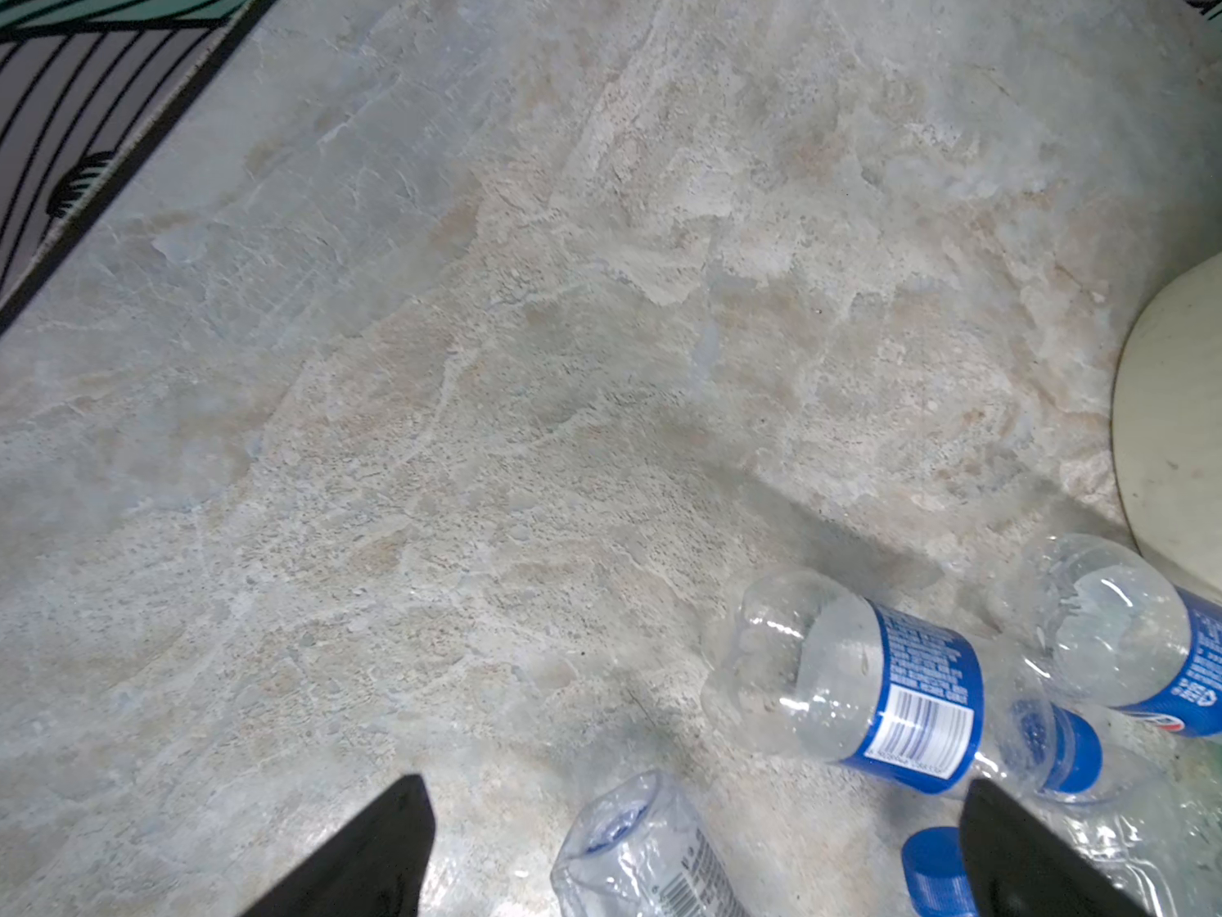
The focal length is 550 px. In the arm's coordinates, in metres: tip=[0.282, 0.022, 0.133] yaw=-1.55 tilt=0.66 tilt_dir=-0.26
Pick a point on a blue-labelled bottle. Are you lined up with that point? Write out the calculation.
Blue-labelled bottle: pixel (840, 681)
Going straight down, the gripper lands at: (620, 679)
Gap right in the picture ~ 0.064 m
Gap up in the picture ~ 0.007 m
Picture right, in the arm's axes = (cos(yaw), sin(yaw)) = (cos(-1.55), sin(-1.55)) = (0.021, -1.000)
Picture up, in the arm's axes = (-sin(yaw), cos(yaw)) = (1.000, 0.021)
Move = gap right * picture right + gap up * picture up = 0.064 * (0.021, -1.000) + 0.007 * (1.000, 0.021) = (0.008, -0.064) m
Goal = tip + move = (0.282, 0.022) + (0.008, -0.064) = (0.290, -0.042) m
Length of the move = sqrt(0.008**2 + (-0.064)**2) = 0.064 m
Lined up (within 0.02 m)? 0.064 >= 0.02, so no
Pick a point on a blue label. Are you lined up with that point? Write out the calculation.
Blue label: pixel (922, 743)
Going straight down, the gripper lands at: (620, 679)
Gap right in the picture ~ 0.095 m
Gap up in the picture ~ -0.014 m
Picture right, in the arm's axes = (cos(yaw), sin(yaw)) = (cos(-1.55), sin(-1.55)) = (0.021, -1.000)
Picture up, in the arm's axes = (-sin(yaw), cos(yaw)) = (1.000, 0.021)
Move = gap right * picture right + gap up * picture up = 0.095 * (0.021, -1.000) + (-0.014) * (1.000, 0.021) = (-0.012, -0.095) m
Goal = tip + move = (0.282, 0.022) + (-0.012, -0.095) = (0.270, -0.073) m
Length of the move = sqrt((-0.012)**2 + (-0.095)**2) = 0.096 m
Lined up (within 0.02 m)? 0.096 >= 0.02, so no
